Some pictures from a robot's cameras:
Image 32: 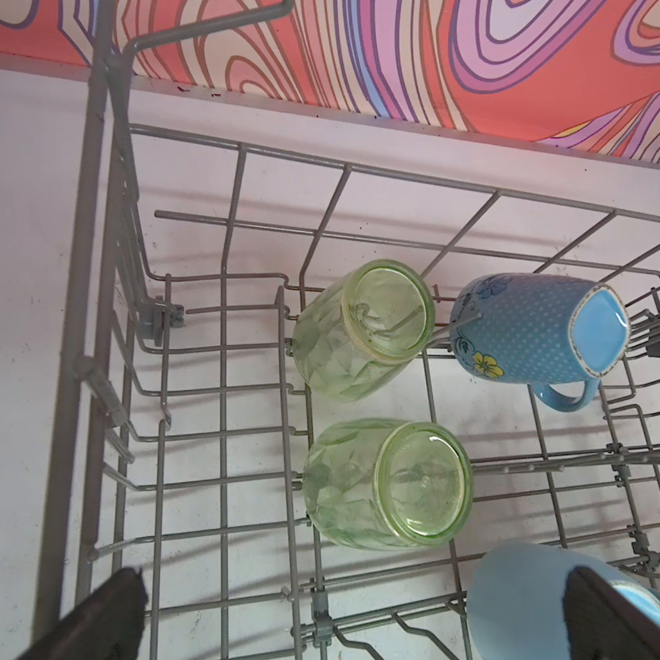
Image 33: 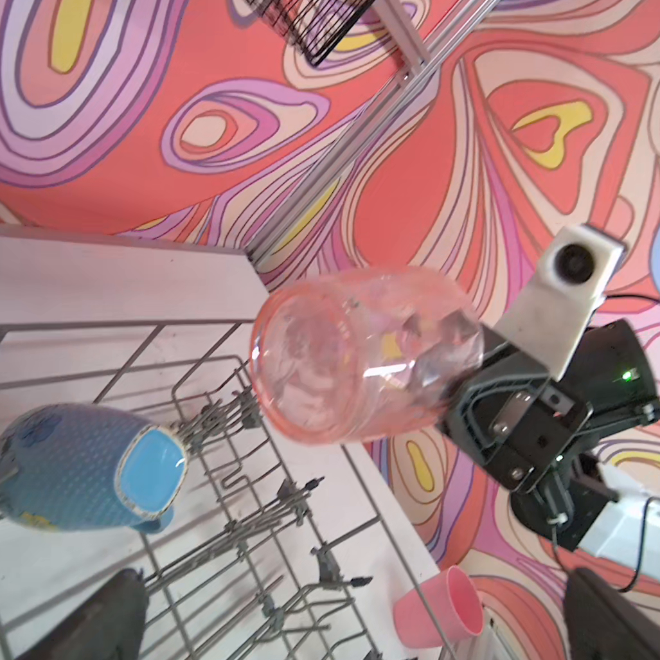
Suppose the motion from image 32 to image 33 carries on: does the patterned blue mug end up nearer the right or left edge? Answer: Left.
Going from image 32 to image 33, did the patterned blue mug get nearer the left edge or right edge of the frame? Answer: Left edge.
